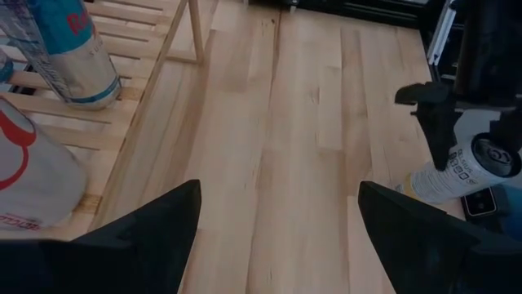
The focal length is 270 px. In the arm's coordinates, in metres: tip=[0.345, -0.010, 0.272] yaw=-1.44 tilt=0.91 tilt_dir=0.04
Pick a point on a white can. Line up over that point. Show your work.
White can: pixel (484, 164)
Spot straight below the gripper: (248, 275)
Offset right in the image: about 0.247 m
Offset up in the image: about 0.095 m
Image right, in the arm's axes = (cos(yaw), sin(yaw)) = (cos(-1.44), sin(-1.44)) = (0.130, -0.991)
Image up, in the arm's axes = (-sin(yaw), cos(yaw)) = (0.991, 0.130)
Move = offset right * image right + offset up * image up = 0.247 * (0.130, -0.991) + 0.095 * (0.991, 0.130) = (0.126, -0.232) m
Target = tip + move = (0.345, -0.010) + (0.126, -0.232) = (0.471, -0.242) m
Length of the move = sqrt(0.126^2 + (-0.232)^2) = 0.264 m
Lined up before the move (within 0.02 m)? 0.264 >= 0.02, so no
